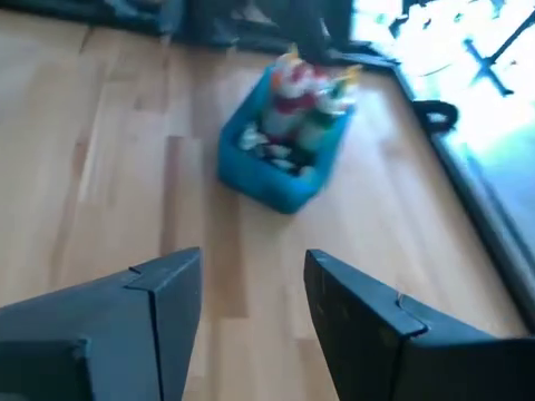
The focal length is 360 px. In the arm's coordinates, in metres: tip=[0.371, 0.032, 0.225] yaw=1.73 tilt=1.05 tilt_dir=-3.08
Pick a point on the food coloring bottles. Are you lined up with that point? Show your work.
Food coloring bottles: at (299, 98)
Where the gripper would land if lowered vertically: below the picture
Error right in the picture: about 0.103 m
Error up in the picture: about 0.313 m
Picture right, in the arm's axes = (cos(yaw), sin(yaw)) = (cos(1.73), sin(1.73)) = (-0.159, 0.987)
Picture up, in the arm's axes = (-sin(yaw), cos(yaw)) = (-0.987, -0.159)
Move = error right * picture right + error up * picture up = 0.103 * (-0.159, 0.987) + 0.313 * (-0.987, -0.159) = (-0.325, 0.052) m
Target = tip + move = (0.371, 0.032) + (-0.325, 0.052) = (0.046, 0.084) m
Length of the move = sqrt((-0.325)^2 + 0.052^2) = 0.329 m
Lined up (within 0.02 m)? 0.329 >= 0.02, so no
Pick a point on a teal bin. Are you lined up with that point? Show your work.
Teal bin: at (262, 177)
Where the gripper would land if lowered vertically: below the picture
Error right in the picture: about 0.061 m
Error up in the picture: about 0.214 m
Picture right, in the arm's axes = (cos(yaw), sin(yaw)) = (cos(1.73), sin(1.73)) = (-0.159, 0.987)
Picture up, in the arm's axes = (-sin(yaw), cos(yaw)) = (-0.987, -0.159)
Move = error right * picture right + error up * picture up = 0.061 * (-0.159, 0.987) + 0.214 * (-0.987, -0.159) = (-0.221, 0.026) m
Target = tip + move = (0.371, 0.032) + (-0.221, 0.026) = (0.150, 0.058) m
Length of the move = sqrt((-0.221)^2 + 0.026^2) = 0.223 m
Lined up (within 0.02 m)? 0.223 >= 0.02, so no
